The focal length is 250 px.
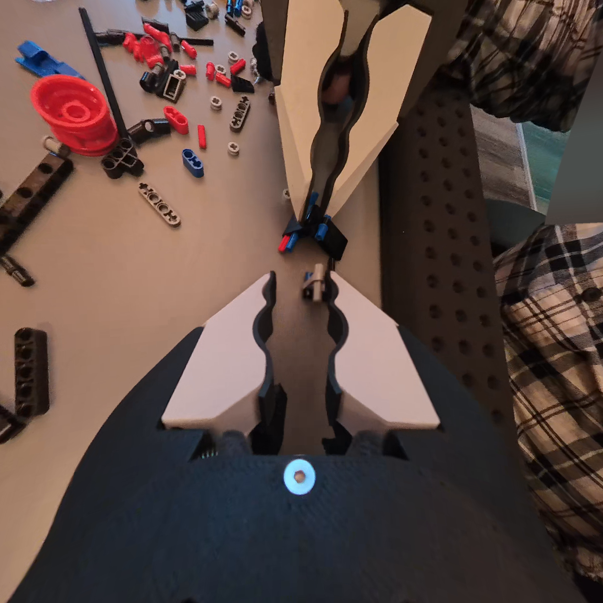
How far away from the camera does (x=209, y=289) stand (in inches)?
5.83

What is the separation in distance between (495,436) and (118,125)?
22.1cm

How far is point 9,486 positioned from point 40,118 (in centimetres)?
18.2

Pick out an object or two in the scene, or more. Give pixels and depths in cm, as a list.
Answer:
- small grey connector (316, 284): 15.2 cm
- black perforated board (440, 228): 19.1 cm
- long black axle (101, 72): 15.0 cm
- red wheel hub (73, 111): 13.4 cm

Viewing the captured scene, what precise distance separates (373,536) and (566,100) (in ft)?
1.415

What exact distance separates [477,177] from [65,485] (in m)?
0.336

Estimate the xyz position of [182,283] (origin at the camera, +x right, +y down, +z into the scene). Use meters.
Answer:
(-0.068, -0.010, 0.144)

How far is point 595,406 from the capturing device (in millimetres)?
193

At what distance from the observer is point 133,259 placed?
0.454 ft

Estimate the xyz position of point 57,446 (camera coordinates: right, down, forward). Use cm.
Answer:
(-10.8, 6.4, 11.2)

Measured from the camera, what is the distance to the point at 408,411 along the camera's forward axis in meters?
0.065

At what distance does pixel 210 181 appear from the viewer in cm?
16.3

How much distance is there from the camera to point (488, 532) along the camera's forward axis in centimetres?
4.2

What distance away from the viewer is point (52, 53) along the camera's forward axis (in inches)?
5.85

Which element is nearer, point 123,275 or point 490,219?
point 123,275

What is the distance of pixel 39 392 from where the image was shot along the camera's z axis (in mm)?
110

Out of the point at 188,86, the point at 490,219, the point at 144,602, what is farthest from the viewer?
the point at 490,219

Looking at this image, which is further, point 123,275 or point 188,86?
point 188,86
